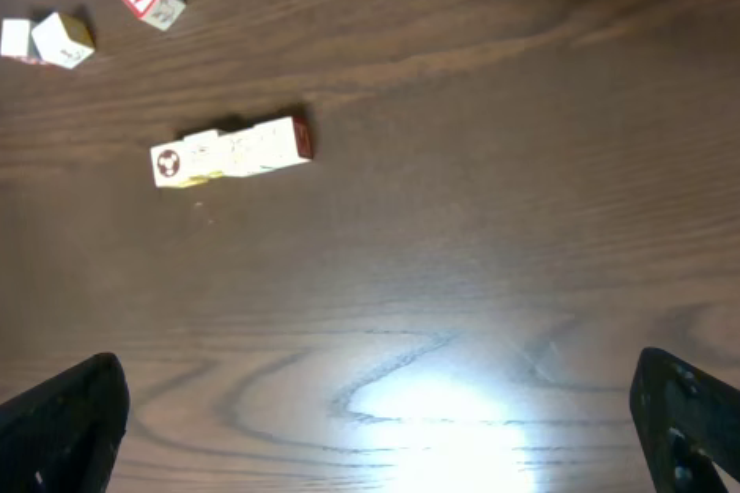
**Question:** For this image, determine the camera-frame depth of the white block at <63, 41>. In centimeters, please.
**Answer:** Approximately 41.4 cm.

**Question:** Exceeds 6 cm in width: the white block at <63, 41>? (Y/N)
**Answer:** N.

